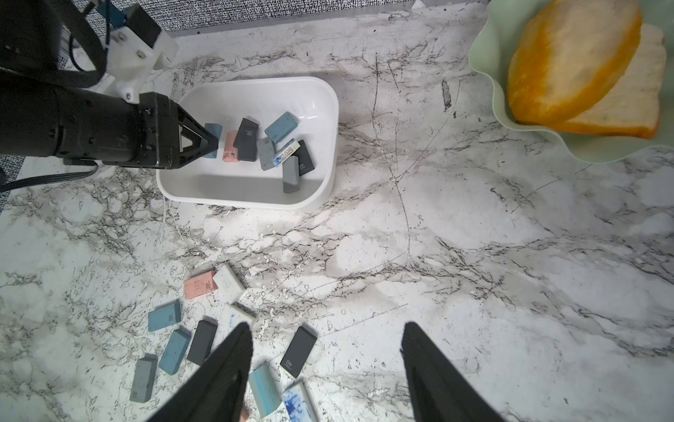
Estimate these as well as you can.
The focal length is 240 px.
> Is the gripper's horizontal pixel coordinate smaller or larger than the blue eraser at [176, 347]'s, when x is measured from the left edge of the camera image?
Larger.
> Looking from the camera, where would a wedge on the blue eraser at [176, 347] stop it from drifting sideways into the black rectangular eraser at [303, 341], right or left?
Right.
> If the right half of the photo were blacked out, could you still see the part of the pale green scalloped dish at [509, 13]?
No.
